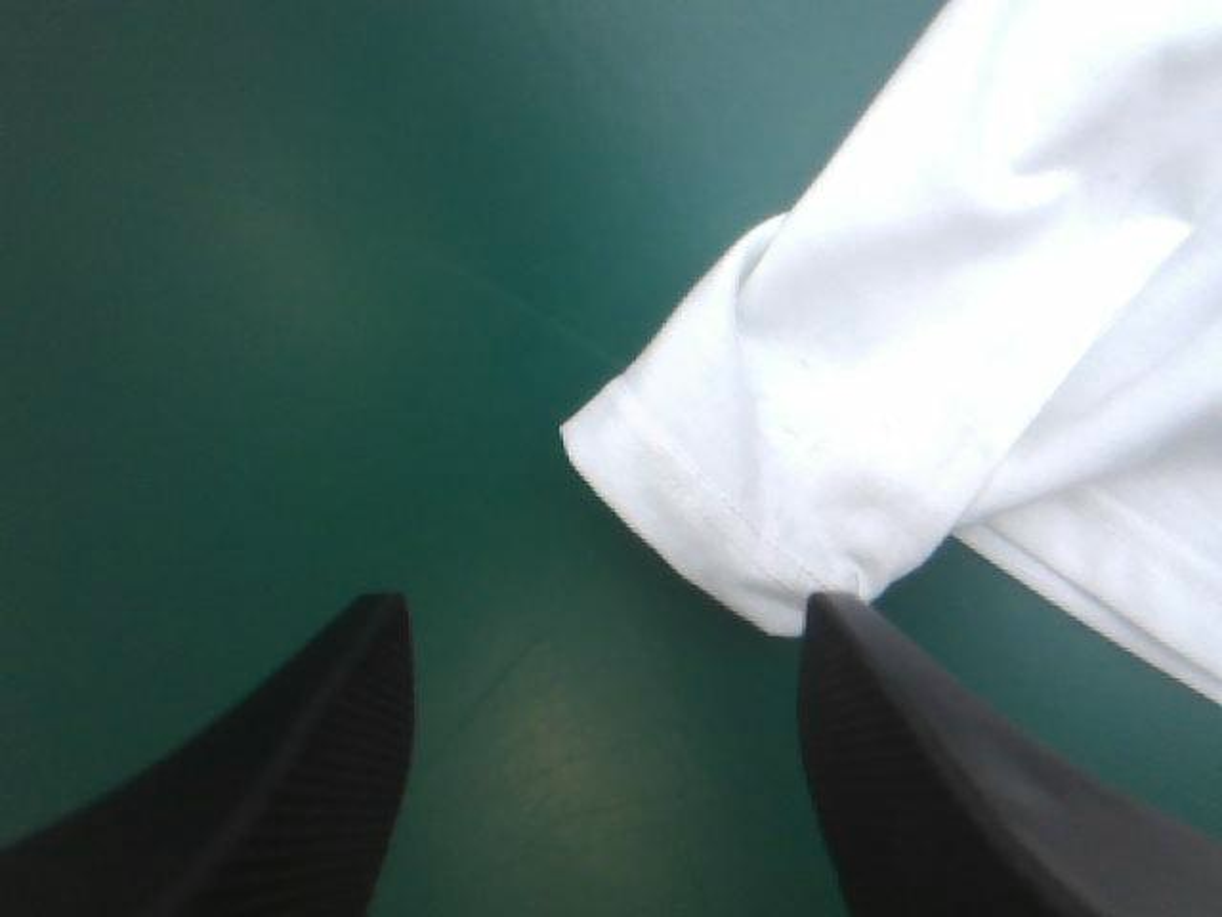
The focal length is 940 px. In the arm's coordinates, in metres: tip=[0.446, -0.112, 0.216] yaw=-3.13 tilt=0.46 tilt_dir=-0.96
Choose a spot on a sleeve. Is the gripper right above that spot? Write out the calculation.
Sleeve: at (825, 405)
Going straight down, the gripper lands at: (738, 544)
Offset right in the image ≈ 0.020 m
Offset up in the image ≈ 0.034 m
Image right, in the arm's axes = (cos(yaw), sin(yaw)) = (cos(-3.13), sin(-3.13)) = (-1.000, -0.012)
Image up, in the arm's axes = (-sin(yaw), cos(yaw)) = (0.012, -1.000)
Move = offset right · image right + offset up · image up = 0.020 · (-1.000, -0.012) + 0.034 · (0.012, -1.000) = (-0.020, -0.034) m
New position = tip + move = (0.446, -0.112) + (-0.020, -0.034) = (0.426, -0.146) m
Distance to move = √((-0.020)² + (-0.034)²) = 0.039 m
Lined up (within 0.02 m)? 0.039 ≥ 0.02, so no
